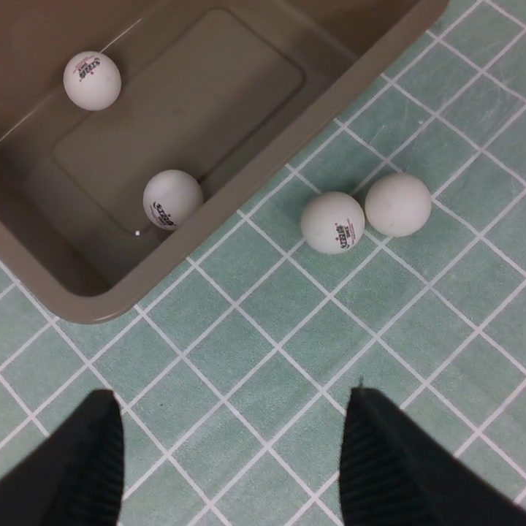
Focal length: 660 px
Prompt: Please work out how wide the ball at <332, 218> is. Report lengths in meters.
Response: 0.040 m.

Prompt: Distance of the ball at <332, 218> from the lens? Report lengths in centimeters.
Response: 40.6 cm.

